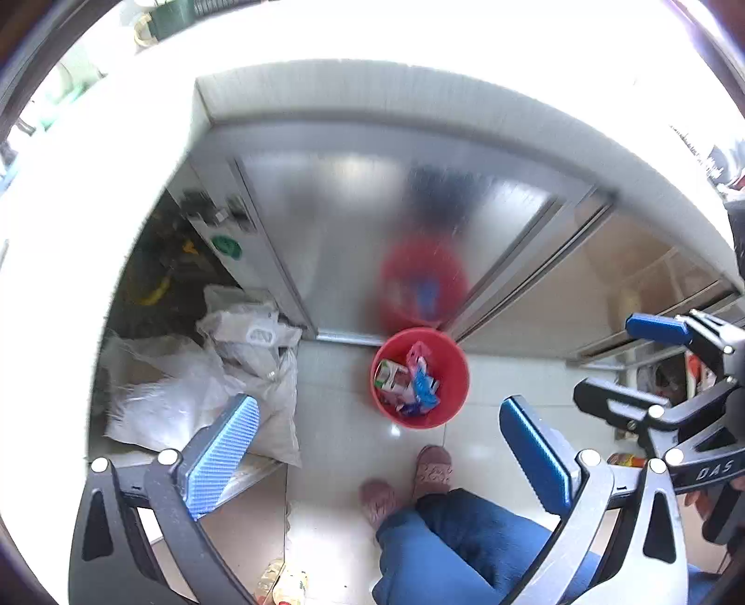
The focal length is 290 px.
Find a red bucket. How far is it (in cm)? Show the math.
Location: (446, 364)
Endpoints: (369, 378), (469, 378)
Size in pixels = 469 - 369 = 100 px
Real size ≈ 22.7 cm
Distance = focal length · real size / size in pixels = 290 · 22.7 / 100 = 65.8 cm
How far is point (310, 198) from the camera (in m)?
0.250
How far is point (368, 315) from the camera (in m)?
0.584
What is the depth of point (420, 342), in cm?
63.6
